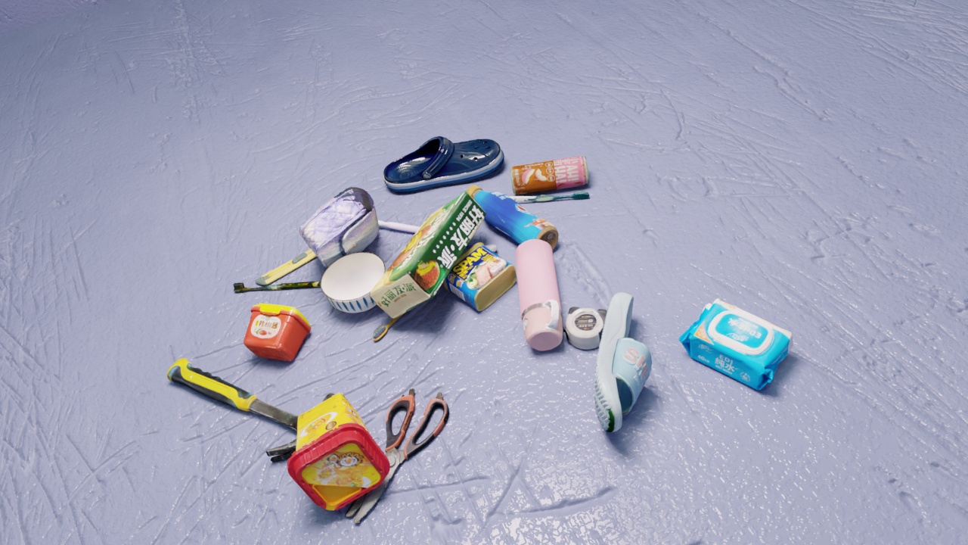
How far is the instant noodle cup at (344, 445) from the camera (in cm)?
97.2
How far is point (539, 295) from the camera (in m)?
1.09
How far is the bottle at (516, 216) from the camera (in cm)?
127.9
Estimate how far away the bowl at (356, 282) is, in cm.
121.6
